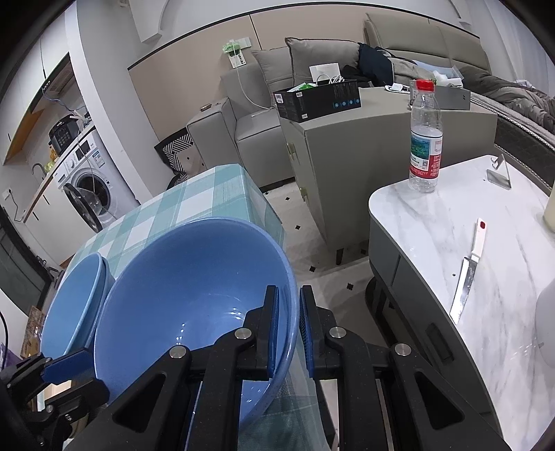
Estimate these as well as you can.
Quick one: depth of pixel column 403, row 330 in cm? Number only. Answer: 48.5
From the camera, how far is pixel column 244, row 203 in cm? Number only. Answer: 32.4
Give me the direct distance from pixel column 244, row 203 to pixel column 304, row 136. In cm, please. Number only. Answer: 19.4
